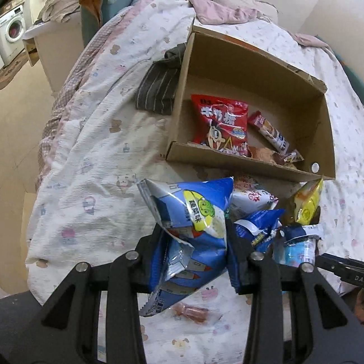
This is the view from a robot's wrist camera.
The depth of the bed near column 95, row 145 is 243 millimeters.
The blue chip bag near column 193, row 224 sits 87 millimeters from the camera.
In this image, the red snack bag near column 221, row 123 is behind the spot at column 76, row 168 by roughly 39 millimeters.
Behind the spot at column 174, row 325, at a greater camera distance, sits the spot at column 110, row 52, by 94 millimeters.
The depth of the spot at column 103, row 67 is 265 millimeters.
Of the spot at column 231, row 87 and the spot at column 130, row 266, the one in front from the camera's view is the spot at column 130, row 266.
